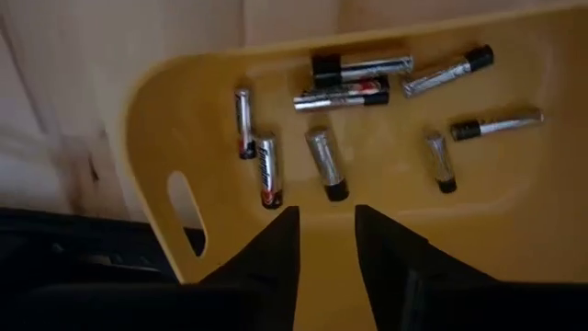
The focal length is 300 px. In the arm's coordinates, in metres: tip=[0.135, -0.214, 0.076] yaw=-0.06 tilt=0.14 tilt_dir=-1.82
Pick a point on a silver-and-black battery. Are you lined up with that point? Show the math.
Silver-and-black battery: pixel (319, 139)
Where the gripper would land: (317, 143)
Error right in the image ≈ 0.001 m
Error up in the image ≈ 0.002 m
Image right, in the arm's axes = (cos(yaw), sin(yaw)) = (cos(-0.06), sin(-0.06)) = (0.998, -0.060)
Image up, in the arm's axes = (-sin(yaw), cos(yaw)) = (0.060, 0.998)
Move = error right × image right + error up × image up = 0.001 × (0.998, -0.060) + 0.002 × (0.060, 0.998) = (0.001, 0.002) m
Goal = tip + move = (0.135, -0.214) + (0.001, 0.002) = (0.136, -0.212) m
Distance to move = √(0.001² + 0.002²) = 0.002 m
Lined up (within 0.02 m)? 0.002 < 0.02, so yes
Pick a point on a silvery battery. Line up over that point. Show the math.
Silvery battery: pixel (245, 142)
Where the gripper would land: (317, 143)
Error right in the image ≈ -0.042 m
Error up in the image ≈ 0.000 m
Image right, in the arm's axes = (cos(yaw), sin(yaw)) = (cos(-0.06), sin(-0.06)) = (0.998, -0.060)
Image up, in the arm's axes = (-sin(yaw), cos(yaw)) = (0.060, 0.998)
Move = error right × image right + error up × image up = -0.042 × (0.998, -0.060) + 0.000 × (0.060, 0.998) = (-0.042, 0.003) m
Goal = tip + move = (0.135, -0.214) + (-0.042, 0.003) = (0.093, -0.211) m
Distance to move = √((-0.042)² + 0.003²) = 0.042 m
Lined up before the move (within 0.02 m)? 0.042 ≥ 0.02, so no
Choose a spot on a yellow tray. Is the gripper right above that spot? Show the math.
Yellow tray: pixel (509, 224)
Where the gripper would land: (317, 143)
Error right in the image ≈ 0.118 m
Error up in the image ≈ -0.048 m
Image right, in the arm's axes = (cos(yaw), sin(yaw)) = (cos(-0.06), sin(-0.06)) = (0.998, -0.060)
Image up, in the arm's axes = (-sin(yaw), cos(yaw)) = (0.060, 0.998)
Move = error right × image right + error up × image up = 0.118 × (0.998, -0.060) + (-0.048) × (0.060, 0.998) = (0.115, -0.055) m
Goal = tip + move = (0.135, -0.214) + (0.115, -0.055) = (0.250, -0.269) m
Distance to move = √(0.115² + (-0.055)²) = 0.127 m
Lined up (within 0.02 m)? 0.127 ≥ 0.02, so no
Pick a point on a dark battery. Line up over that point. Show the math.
Dark battery: pixel (333, 73)
Where the gripper would land: (317, 143)
Error right in the image ≈ 0.007 m
Error up in the image ≈ 0.040 m
Image right, in the arm's axes = (cos(yaw), sin(yaw)) = (cos(-0.06), sin(-0.06)) = (0.998, -0.060)
Image up, in the arm's axes = (-sin(yaw), cos(yaw)) = (0.060, 0.998)
Move = error right × image right + error up × image up = 0.007 × (0.998, -0.060) + 0.040 × (0.060, 0.998) = (0.009, 0.040) m
Goal = tip + move = (0.135, -0.214) + (0.009, 0.040) = (0.144, -0.174) m
Distance to move = √(0.009² + 0.040²) = 0.041 m
Lined up before the move (within 0.02 m)? 0.041 ≥ 0.02, so no
